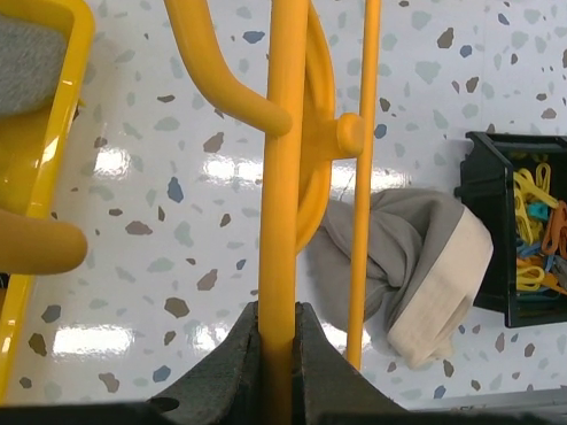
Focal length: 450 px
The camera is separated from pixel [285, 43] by 102 millimeters.
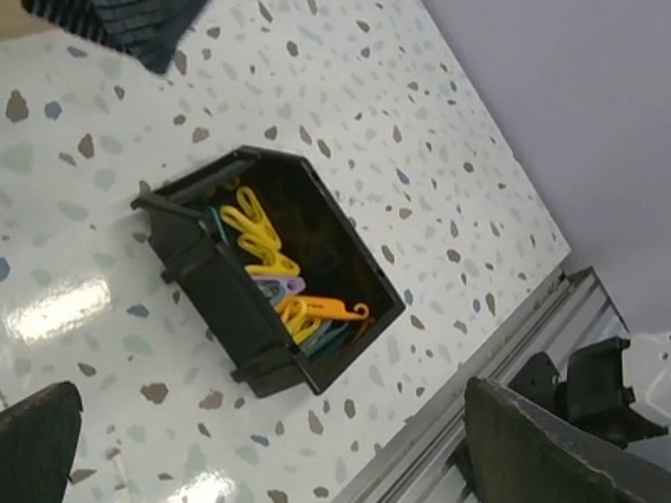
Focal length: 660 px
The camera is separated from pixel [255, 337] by 445 millimeters.
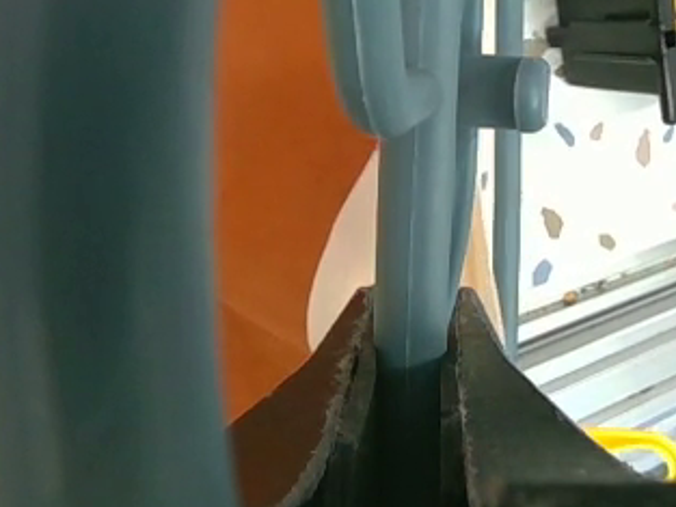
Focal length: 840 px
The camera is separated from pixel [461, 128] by 117 millimeters.
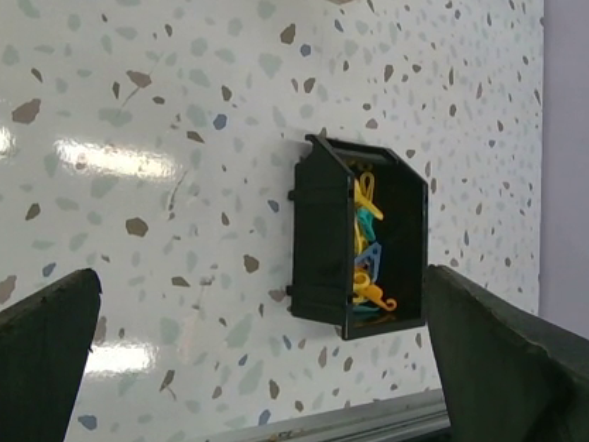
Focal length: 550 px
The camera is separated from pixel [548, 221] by 905 millimeters.
